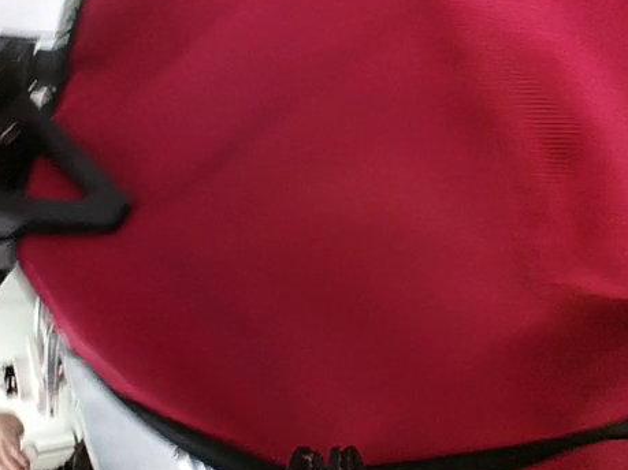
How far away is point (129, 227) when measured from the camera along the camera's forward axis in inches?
6.53

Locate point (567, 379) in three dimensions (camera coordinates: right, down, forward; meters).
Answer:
(0.061, 0.036, 0.100)

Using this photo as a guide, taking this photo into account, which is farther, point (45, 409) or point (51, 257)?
point (45, 409)

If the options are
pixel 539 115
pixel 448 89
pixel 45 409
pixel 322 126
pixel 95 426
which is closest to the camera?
pixel 539 115

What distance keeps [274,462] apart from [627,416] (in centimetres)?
8.8

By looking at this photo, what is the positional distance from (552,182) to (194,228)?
0.376 ft

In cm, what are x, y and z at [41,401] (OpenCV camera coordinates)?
(-65.4, 39.8, 95.6)

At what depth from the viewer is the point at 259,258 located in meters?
0.14

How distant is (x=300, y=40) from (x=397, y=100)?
1.94 inches

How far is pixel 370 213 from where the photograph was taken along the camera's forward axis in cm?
13.2

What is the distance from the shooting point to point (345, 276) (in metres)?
0.13

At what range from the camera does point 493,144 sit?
0.12 meters

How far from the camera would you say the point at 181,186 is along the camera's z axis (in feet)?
0.56

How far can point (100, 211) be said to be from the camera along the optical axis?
0.513 ft

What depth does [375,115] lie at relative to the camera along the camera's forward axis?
138mm

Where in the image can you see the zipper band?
[509,465]

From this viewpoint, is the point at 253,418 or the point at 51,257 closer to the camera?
the point at 253,418

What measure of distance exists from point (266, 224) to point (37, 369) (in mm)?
1073
